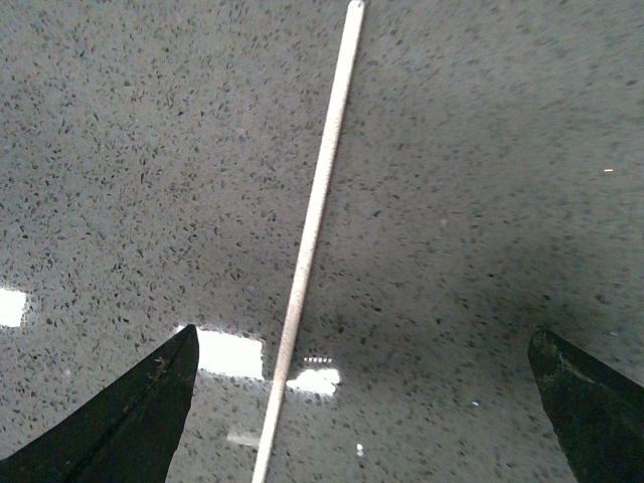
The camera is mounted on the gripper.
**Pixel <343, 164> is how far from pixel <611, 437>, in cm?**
Just about 13 cm.

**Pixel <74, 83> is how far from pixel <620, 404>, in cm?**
Just about 24 cm.

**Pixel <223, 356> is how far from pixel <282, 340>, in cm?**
Just about 3 cm.

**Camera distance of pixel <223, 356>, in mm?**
It's about 177 mm away.

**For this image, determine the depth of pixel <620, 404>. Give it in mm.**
Its depth is about 73 mm.

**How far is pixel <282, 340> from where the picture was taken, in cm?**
17 cm, roughly.

